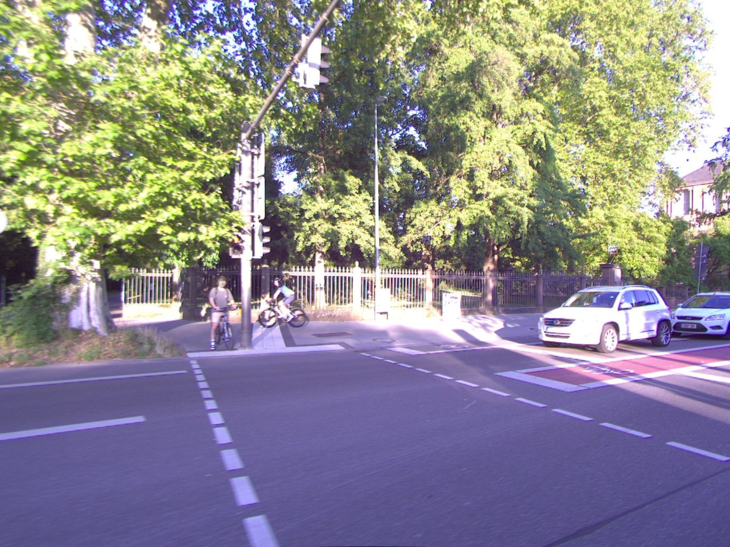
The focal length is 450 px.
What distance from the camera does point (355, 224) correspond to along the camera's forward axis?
64.4 feet

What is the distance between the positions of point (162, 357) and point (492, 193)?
1581 centimetres

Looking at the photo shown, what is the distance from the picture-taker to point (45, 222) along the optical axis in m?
10.2

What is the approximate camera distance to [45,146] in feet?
35.4

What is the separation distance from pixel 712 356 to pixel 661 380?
3660 mm

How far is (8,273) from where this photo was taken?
28.5m

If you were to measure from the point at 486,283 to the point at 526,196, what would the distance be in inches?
176

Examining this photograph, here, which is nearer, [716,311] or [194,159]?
[194,159]

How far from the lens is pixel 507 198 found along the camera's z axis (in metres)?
20.9

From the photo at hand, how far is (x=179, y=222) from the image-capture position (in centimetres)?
1021

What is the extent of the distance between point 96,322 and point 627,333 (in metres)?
13.1

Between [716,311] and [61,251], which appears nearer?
[61,251]

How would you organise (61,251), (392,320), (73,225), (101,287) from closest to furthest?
(73,225), (61,251), (101,287), (392,320)

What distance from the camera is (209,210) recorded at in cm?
1155

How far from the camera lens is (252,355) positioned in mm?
10251

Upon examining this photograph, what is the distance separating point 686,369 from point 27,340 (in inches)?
514

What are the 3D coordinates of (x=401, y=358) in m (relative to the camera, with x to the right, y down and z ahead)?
(0.78, 1.76, 9.54)

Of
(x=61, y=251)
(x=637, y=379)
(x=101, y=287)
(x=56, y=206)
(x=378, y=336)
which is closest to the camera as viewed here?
(x=637, y=379)

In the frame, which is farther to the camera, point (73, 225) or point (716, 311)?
point (716, 311)

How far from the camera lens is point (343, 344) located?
40.2ft

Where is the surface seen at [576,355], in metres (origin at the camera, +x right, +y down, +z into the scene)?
(4.69, 1.75, 9.86)

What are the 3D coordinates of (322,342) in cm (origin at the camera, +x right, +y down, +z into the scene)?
(-115, 183, 1239)

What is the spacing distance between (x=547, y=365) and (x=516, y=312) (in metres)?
13.5
